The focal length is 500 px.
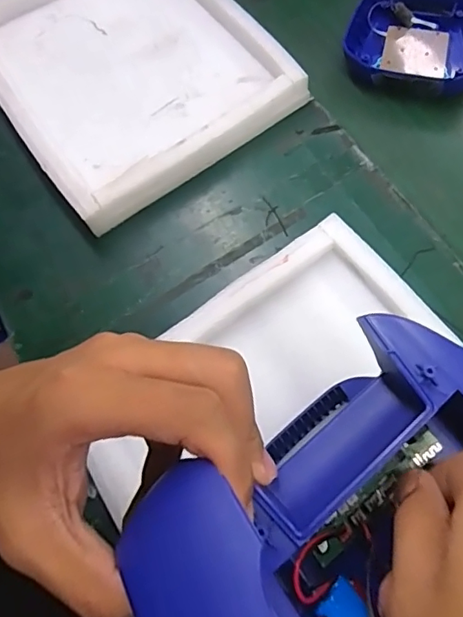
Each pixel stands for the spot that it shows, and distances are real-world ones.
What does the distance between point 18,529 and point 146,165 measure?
36.2 cm

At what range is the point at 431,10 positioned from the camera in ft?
1.85

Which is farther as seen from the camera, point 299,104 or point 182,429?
point 299,104

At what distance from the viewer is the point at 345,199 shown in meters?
0.51

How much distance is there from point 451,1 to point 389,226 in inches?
13.49

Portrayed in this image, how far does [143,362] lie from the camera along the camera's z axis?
21.9 cm

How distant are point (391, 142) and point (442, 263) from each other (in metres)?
0.16

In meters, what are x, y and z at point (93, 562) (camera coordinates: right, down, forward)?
(-0.048, 0.089, 0.211)

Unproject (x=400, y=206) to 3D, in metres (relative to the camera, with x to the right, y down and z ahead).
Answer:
(0.178, -0.107, 0.494)

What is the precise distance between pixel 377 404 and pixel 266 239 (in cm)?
28.6

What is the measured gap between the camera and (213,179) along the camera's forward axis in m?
0.54

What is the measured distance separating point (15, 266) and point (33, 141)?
130 mm

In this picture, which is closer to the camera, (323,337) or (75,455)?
(75,455)

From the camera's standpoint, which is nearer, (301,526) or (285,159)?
(301,526)

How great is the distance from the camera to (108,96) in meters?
0.56

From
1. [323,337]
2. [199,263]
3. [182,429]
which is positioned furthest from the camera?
[199,263]

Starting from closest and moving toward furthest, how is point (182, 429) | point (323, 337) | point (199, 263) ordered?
point (182, 429), point (323, 337), point (199, 263)

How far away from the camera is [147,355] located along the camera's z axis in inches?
8.70

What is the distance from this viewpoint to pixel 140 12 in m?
0.59

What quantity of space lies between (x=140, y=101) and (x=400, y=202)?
1.023 ft

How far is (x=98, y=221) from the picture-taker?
503 millimetres

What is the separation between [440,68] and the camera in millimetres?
530

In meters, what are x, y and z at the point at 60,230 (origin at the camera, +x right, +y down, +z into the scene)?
(-0.174, -0.086, 0.536)
